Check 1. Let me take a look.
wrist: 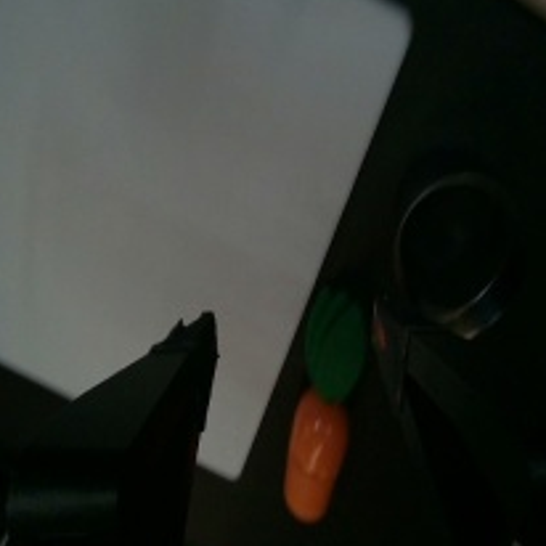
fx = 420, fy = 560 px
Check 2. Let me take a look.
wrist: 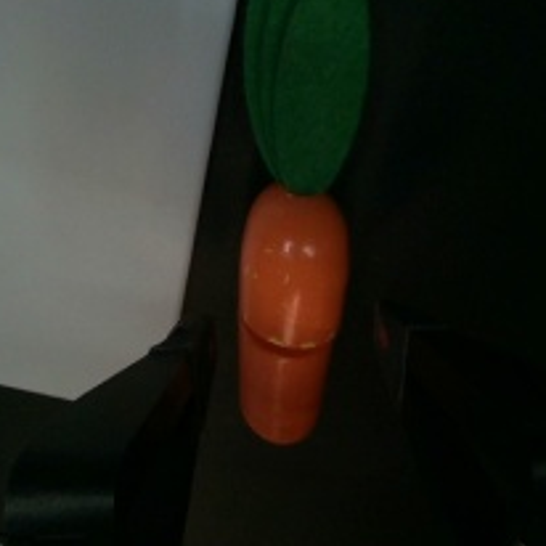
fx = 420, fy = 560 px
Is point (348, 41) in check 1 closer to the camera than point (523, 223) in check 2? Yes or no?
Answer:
no
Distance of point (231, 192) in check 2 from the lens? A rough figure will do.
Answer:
roughly 167 millimetres
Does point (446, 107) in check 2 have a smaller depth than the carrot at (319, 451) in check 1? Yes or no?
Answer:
yes
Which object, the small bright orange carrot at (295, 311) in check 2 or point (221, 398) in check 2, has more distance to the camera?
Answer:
point (221, 398) in check 2
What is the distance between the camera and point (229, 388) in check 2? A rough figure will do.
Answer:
roughly 213 millimetres
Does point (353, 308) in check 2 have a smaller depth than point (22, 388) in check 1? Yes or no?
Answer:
yes
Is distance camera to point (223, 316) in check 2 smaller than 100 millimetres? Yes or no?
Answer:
no
